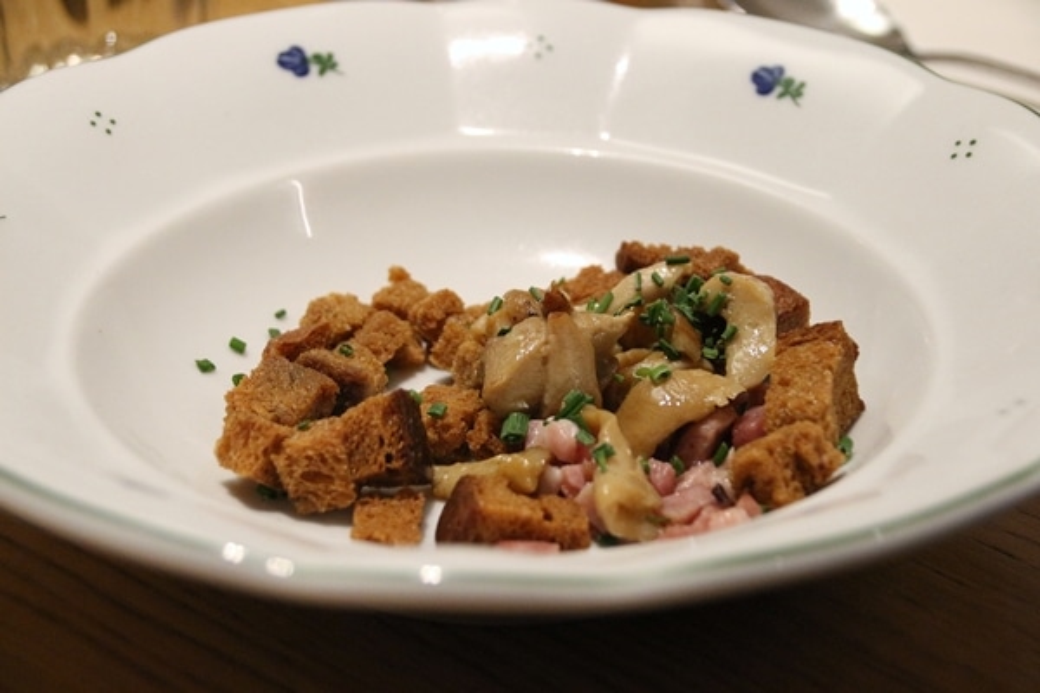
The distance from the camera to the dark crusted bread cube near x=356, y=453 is 32.9 cm.
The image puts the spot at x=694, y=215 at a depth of 43.1 cm.
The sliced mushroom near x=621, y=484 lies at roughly 31.6 cm from the camera.
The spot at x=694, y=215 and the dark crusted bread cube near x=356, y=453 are 13.8 cm apart.
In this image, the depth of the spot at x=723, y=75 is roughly 44.7 cm.
